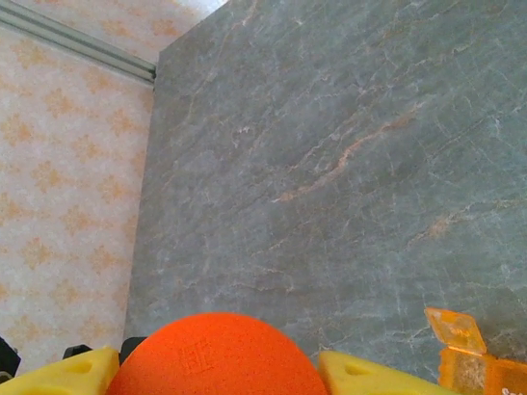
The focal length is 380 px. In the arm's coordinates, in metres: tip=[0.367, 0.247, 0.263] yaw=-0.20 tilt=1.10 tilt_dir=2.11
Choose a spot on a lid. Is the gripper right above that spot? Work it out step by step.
Lid: at (455, 328)
Spot straight below the gripper: (224, 369)
Error right in the picture ≈ -0.027 m, ignoring height (the point only appears right of the landing spot because of the viewpoint)
Error up in the picture ≈ 0.011 m
Picture right, in the arm's axes = (cos(yaw), sin(yaw)) = (cos(-0.20), sin(-0.20)) = (0.980, -0.199)
Picture up, in the arm's axes = (-sin(yaw), cos(yaw)) = (0.199, 0.980)
Move = error right × picture right + error up × picture up = -0.027 × (0.980, -0.199) + 0.011 × (0.199, 0.980) = (-0.024, 0.016) m
Goal = tip + move = (0.367, 0.247) + (-0.024, 0.016) = (0.343, 0.263) m
Length of the move = √((-0.024)² + 0.016²) = 0.029 m
Lined up (within 0.02 m)? 0.029 ≥ 0.02, so no
